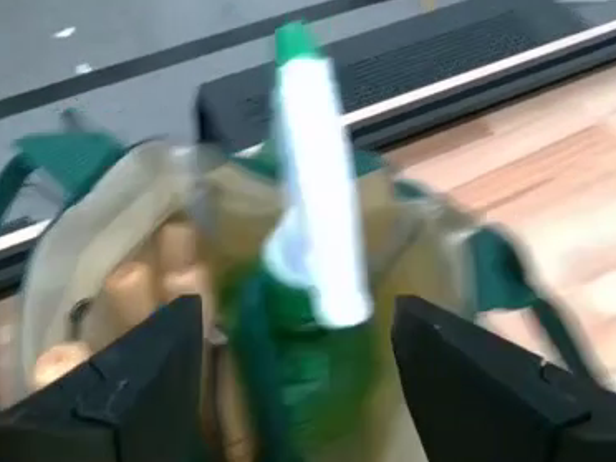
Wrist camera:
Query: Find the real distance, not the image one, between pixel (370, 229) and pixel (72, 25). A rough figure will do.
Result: 175 cm
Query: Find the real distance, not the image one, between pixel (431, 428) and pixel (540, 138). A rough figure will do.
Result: 35 cm
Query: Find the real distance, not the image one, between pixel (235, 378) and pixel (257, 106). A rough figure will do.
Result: 48 cm
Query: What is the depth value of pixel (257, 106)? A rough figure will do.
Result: 60 cm
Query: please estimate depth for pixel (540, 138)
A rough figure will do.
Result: 39 cm
